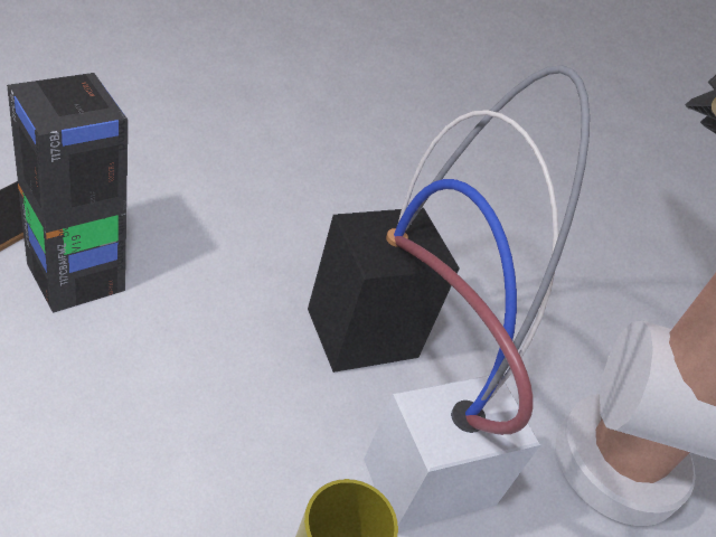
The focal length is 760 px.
Pixel (311,529) is how far from the box @ (72,186) (cm)?
Answer:
Roughly 35 cm.
Where along the depth axis is the box @ (72,186), counting from the camera (cm)?
Answer:
Roughly 65 cm.
which is nearer, pixel (311,529) or pixel (234,225)
Answer:
Pixel (311,529).
Of pixel (629,231) and pixel (352,356), which lies nearer to the camera?
Answer:
Pixel (352,356).
Range to pixel (707,245) (cm)?
Answer:
Roughly 108 cm.
Tell me the distance from the viewpoint to pixel (153,302). Answer in cm.
Answer:
Roughly 78 cm.
Pixel (638,477) — depth (cm)?
Answer:
Roughly 71 cm.
Give me the direct distance from pixel (153,302) to pixel (707,245). Answer in cm.
Answer:
Roughly 77 cm.
